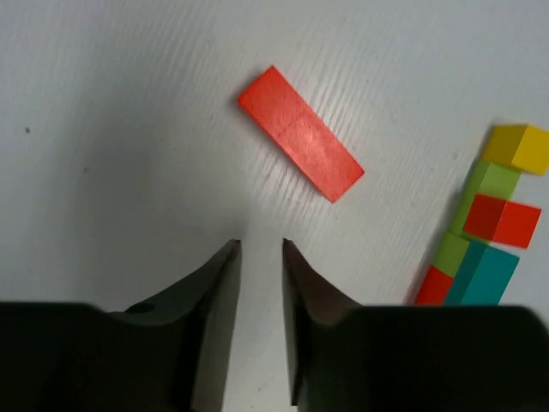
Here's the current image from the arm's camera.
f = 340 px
**Question:** How far is the red cube at [502, 221] from where the picture was taken? I need it in inches.
**Answer:** 7.3 inches

**Question:** In the photo, does the yellow cube at [519, 146] appear to the left of the hand? (yes/no)
**Answer:** no

**Question:** Where does the red cube at [502, 221] sit laterally compared with the fingertips? I need it in inches.
**Answer:** 5.3 inches right

**Question:** Q: lateral offset of the green cube at [452, 249] from the end effector's fingertips. I need it in inches.
**Answer:** 4.7 inches right

**Question:** For this image, determine the depth of the green cube at [452, 249]. I need it in inches.
**Answer:** 8.4 inches

